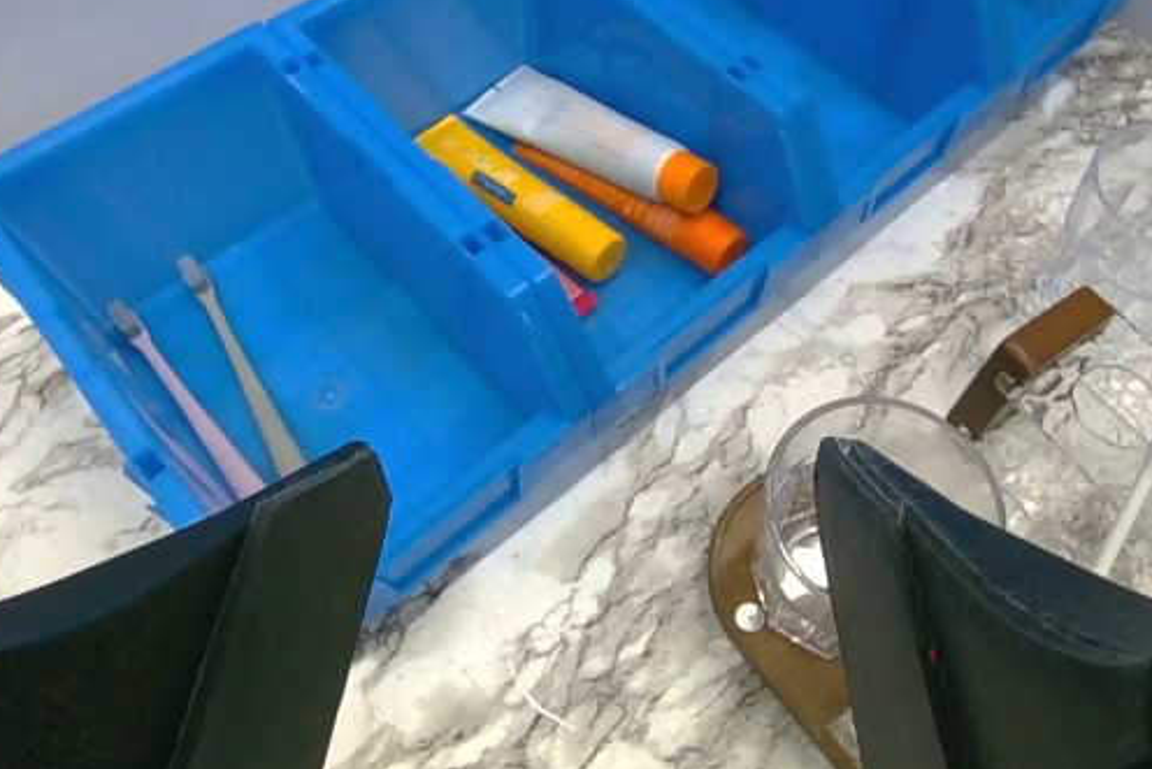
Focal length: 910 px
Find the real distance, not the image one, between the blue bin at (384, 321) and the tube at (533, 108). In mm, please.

152

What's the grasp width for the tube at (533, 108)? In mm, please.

33

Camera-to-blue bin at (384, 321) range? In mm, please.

468

